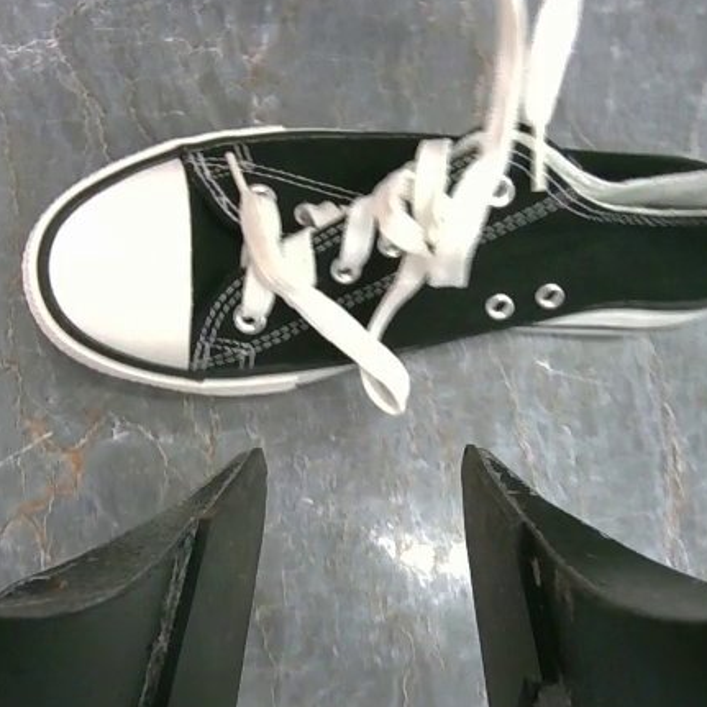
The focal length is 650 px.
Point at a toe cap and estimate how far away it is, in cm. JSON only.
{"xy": [122, 250], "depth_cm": 19.8}
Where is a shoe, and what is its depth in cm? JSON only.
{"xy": [169, 279], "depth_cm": 19.8}
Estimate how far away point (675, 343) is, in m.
0.262
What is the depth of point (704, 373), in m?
0.264
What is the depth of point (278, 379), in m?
0.219
